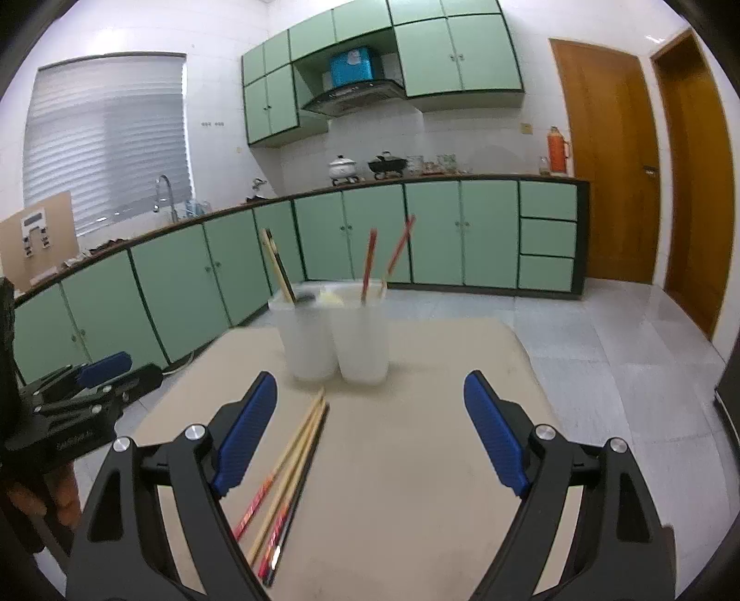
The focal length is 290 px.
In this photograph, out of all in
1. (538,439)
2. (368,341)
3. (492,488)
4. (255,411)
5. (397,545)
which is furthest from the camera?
(368,341)

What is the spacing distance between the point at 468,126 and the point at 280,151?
1.89 m

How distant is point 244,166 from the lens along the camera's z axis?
2216mm

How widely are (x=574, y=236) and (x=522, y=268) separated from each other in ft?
1.33

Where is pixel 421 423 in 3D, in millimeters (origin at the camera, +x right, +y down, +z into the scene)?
(56, 136, 298)

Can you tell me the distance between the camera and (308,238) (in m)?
2.21

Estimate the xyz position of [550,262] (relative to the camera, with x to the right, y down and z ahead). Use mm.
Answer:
(1108, -250, 1499)

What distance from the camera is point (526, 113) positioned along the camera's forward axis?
1.55m

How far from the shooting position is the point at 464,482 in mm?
216

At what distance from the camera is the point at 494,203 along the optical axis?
1.52m

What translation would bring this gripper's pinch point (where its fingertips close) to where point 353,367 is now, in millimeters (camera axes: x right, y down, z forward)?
(-26, 50, 240)

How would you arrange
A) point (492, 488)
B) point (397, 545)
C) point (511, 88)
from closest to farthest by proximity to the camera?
point (397, 545) < point (492, 488) < point (511, 88)

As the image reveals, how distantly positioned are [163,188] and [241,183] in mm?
815

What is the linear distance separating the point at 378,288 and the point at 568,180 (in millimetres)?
1590

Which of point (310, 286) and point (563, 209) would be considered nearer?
point (310, 286)

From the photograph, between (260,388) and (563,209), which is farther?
(563,209)

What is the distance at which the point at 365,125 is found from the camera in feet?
6.99

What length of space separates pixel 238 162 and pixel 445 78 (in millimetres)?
1860

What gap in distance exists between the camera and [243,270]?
1.74 meters

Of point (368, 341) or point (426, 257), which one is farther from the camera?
point (426, 257)

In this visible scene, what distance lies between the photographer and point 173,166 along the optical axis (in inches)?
62.09

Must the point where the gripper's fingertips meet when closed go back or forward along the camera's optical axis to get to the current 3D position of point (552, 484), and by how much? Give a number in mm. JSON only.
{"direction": "back", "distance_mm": 80}

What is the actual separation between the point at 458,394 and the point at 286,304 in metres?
0.24

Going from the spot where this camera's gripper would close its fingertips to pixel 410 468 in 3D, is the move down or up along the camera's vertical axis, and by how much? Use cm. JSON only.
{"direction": "down", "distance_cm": 12.6}

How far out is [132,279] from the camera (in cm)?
106.1

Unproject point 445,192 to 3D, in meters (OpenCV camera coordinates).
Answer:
(0.457, -0.682, 1.618)

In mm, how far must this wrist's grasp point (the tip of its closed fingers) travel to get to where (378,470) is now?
174
